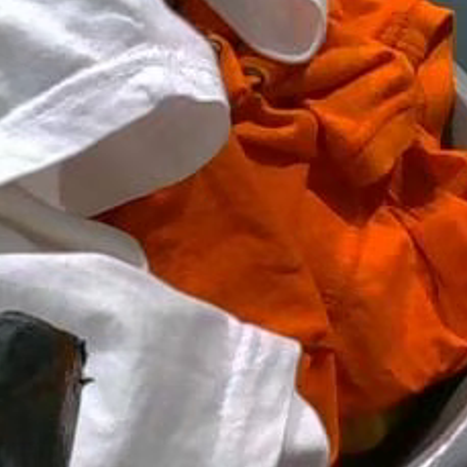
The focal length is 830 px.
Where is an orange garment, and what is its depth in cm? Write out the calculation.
Location: (349, 235)
Edges: (201, 1), (445, 375)
Span in pixels = sqrt((445 - 201)^2 + (375 - 1)^2) = 447 px
Real span: about 16.0 cm
Depth = focal length * real span / span in pixels = 830 * 16.0 / 447 = 29.7 cm
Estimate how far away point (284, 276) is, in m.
0.28
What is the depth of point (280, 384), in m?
0.23
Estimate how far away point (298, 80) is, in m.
0.30
